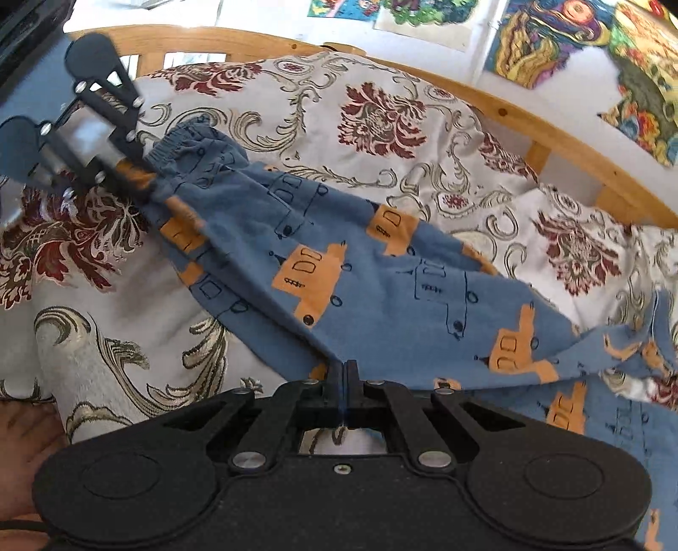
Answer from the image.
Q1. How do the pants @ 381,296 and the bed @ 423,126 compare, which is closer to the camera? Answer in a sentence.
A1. That would be the pants.

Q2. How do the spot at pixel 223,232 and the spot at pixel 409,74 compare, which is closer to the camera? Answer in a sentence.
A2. That would be the spot at pixel 223,232.

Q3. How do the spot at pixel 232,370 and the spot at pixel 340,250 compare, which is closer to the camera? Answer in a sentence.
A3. That would be the spot at pixel 232,370.

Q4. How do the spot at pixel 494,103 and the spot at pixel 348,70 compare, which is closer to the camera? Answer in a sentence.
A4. That would be the spot at pixel 348,70.

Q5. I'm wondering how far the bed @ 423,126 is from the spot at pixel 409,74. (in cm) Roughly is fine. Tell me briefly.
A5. ~17cm

